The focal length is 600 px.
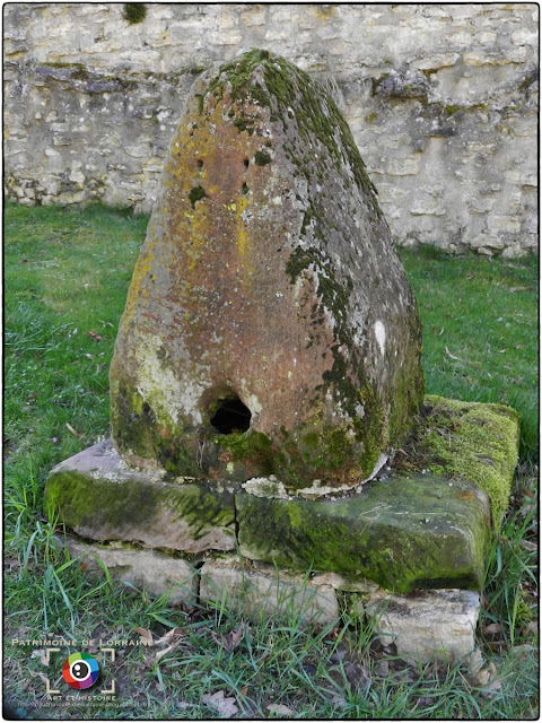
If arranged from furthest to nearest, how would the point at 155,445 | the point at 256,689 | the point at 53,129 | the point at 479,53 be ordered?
the point at 53,129
the point at 479,53
the point at 155,445
the point at 256,689

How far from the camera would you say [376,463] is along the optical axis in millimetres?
2363

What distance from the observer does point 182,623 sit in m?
2.24

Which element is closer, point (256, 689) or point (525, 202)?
point (256, 689)

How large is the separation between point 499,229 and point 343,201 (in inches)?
208

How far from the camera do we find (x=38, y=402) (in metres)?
3.71

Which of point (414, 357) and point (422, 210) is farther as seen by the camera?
point (422, 210)

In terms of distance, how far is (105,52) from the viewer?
761 cm

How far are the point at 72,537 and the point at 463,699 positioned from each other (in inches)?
61.0

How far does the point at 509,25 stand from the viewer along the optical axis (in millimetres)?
6496

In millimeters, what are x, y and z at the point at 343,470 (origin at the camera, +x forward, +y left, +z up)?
(2221, -268, -401)

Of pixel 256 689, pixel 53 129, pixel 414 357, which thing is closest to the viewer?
pixel 256 689

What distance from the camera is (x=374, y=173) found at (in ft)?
23.8

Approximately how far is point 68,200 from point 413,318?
254 inches

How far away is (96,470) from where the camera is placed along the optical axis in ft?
7.98

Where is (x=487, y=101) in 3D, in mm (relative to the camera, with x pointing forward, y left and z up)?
(6680, -2391, 2877)

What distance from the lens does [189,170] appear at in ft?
7.18

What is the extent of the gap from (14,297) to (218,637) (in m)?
3.76

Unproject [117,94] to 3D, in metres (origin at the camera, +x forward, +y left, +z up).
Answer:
(7.57, 1.92, 3.35)

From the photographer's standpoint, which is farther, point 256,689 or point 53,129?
point 53,129

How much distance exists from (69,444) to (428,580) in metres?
2.00

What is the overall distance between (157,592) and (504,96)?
6455mm

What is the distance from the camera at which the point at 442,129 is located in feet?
22.5
